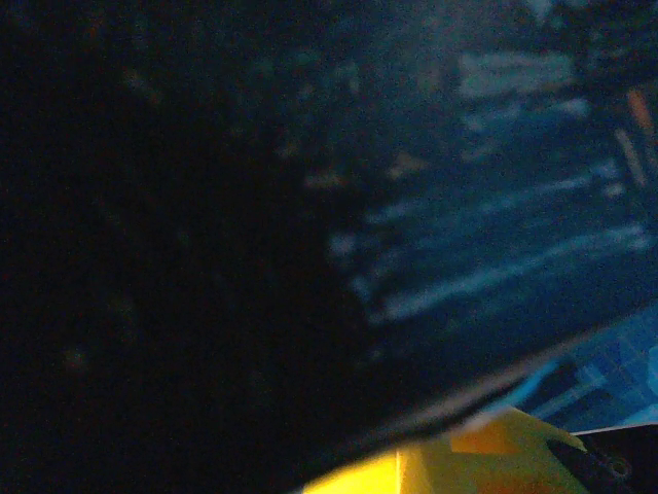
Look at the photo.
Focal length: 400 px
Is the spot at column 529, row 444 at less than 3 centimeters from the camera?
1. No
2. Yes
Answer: 1
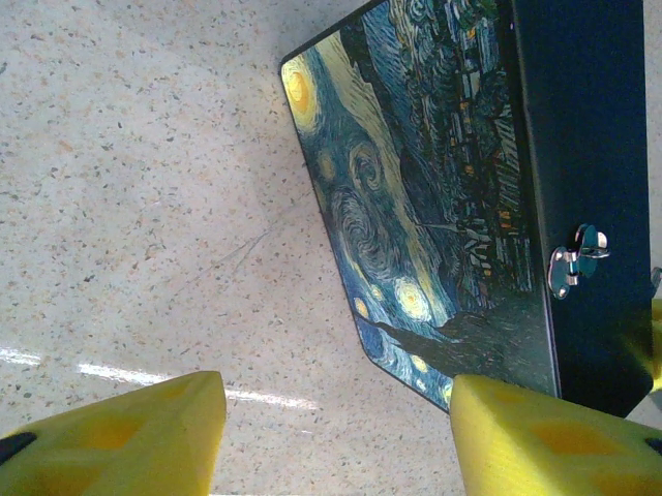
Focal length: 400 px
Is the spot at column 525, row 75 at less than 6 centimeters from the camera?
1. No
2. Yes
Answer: 1
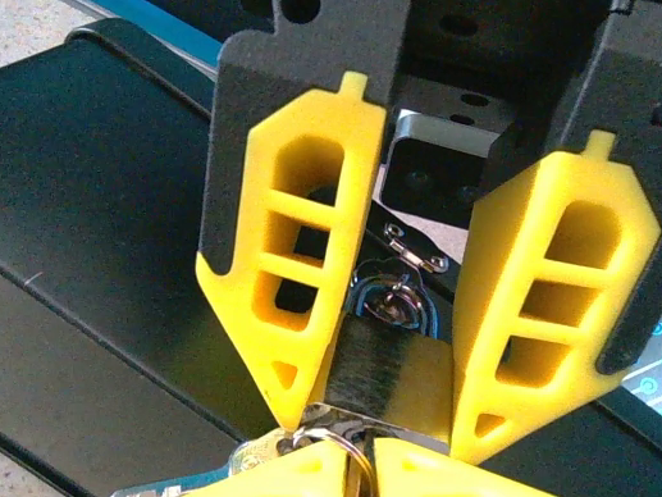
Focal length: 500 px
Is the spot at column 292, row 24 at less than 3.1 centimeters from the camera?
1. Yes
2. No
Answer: 2
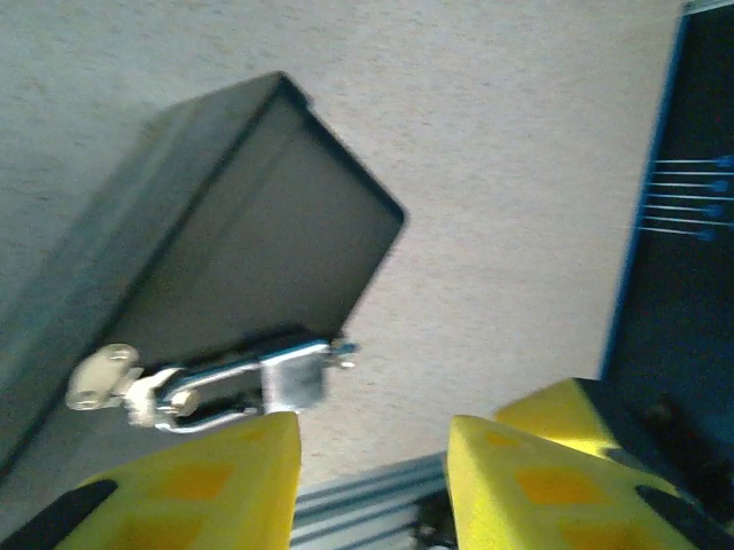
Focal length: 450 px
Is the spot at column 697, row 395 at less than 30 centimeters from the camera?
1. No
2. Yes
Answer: 1
